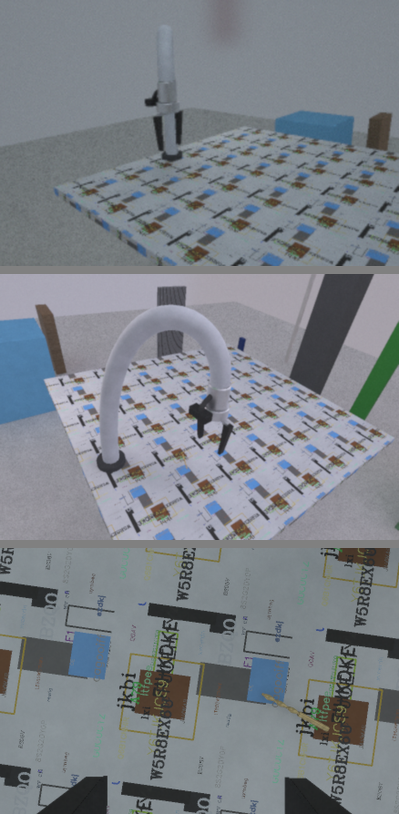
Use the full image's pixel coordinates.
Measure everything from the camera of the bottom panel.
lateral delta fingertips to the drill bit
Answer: 91 millimetres to the right
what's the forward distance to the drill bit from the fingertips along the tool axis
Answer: approx. 137 millimetres
